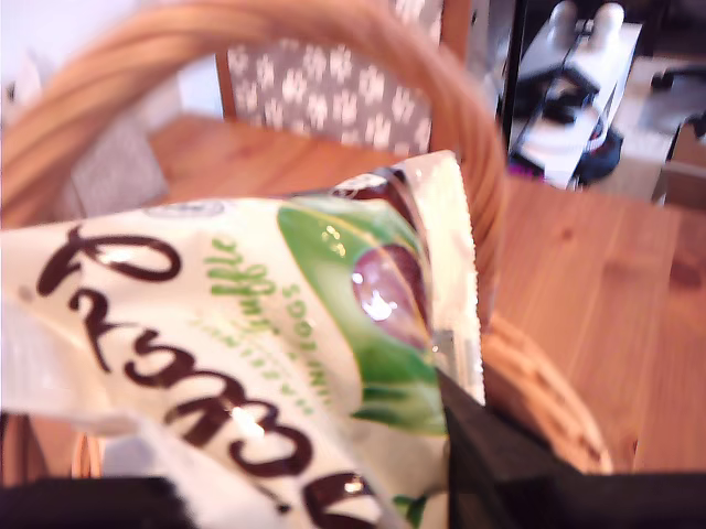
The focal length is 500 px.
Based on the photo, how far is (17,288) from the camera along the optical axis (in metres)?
0.073

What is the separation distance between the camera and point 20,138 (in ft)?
0.356

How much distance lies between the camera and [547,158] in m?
1.180

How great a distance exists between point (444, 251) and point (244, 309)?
0.090m

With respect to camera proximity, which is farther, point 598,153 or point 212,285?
point 598,153

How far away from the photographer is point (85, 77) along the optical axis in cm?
11.1

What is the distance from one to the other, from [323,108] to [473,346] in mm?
489

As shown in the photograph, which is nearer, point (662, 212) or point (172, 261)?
point (172, 261)

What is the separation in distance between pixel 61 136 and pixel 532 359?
0.179 meters

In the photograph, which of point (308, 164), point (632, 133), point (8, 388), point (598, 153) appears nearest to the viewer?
point (8, 388)

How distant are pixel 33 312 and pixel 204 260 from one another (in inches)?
0.99

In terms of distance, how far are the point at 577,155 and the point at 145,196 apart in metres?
1.012

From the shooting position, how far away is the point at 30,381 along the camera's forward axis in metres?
0.071

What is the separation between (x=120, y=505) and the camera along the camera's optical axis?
0.180 ft

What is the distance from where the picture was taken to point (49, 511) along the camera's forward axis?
0.054 m

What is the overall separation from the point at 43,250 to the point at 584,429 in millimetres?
177

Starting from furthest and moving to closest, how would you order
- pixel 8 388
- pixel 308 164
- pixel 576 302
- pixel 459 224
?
pixel 308 164 → pixel 576 302 → pixel 459 224 → pixel 8 388

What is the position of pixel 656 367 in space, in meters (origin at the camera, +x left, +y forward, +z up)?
(-0.193, 0.327, -0.063)

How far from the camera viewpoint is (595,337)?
34.8 cm

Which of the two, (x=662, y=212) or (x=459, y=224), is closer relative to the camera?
(x=459, y=224)

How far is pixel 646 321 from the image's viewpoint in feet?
1.164

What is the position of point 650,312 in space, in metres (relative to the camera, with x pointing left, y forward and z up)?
(-0.208, 0.360, -0.030)

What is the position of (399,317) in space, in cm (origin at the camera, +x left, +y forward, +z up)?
(-0.7, 8.6, -0.8)
